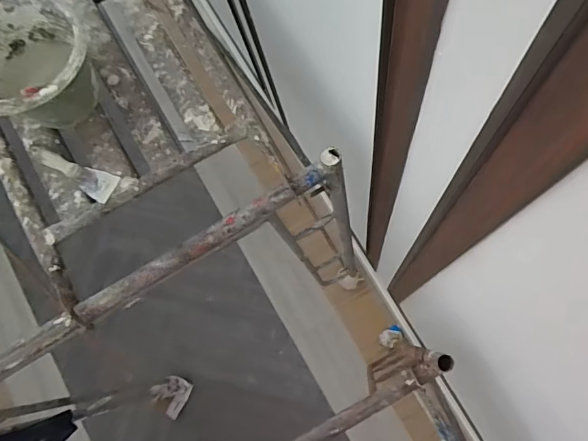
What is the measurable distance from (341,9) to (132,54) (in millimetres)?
762

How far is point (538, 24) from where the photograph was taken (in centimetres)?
33.1

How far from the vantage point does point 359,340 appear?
261.6 centimetres

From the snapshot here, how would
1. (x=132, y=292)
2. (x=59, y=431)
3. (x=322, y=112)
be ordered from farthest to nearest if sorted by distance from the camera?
(x=322, y=112)
(x=59, y=431)
(x=132, y=292)

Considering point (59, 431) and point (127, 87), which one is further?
point (59, 431)

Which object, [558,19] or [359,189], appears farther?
[359,189]

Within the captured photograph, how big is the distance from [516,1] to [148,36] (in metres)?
0.907

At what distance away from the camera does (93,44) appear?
3.569ft

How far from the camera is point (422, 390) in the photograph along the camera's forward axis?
1.002 meters

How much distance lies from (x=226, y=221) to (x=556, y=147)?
2.185 ft

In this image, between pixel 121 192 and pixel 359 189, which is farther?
pixel 359 189

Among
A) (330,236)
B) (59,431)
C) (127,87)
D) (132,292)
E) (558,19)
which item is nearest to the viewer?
(558,19)

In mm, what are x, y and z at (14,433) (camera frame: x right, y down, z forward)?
(-805, 626, 1411)

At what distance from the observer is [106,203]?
96.9 centimetres

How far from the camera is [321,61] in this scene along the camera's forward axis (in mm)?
1660

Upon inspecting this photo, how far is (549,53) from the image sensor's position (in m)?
0.340

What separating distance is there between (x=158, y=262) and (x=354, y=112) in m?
1.070

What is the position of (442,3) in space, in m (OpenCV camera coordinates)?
(0.149, -0.215, 0.444)

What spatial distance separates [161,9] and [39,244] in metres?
0.570

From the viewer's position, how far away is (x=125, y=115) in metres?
1.028

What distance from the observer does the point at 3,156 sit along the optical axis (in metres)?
1.058

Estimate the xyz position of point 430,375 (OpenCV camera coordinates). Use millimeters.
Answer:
(322, 362, 1009)

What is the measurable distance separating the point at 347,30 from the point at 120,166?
0.951m
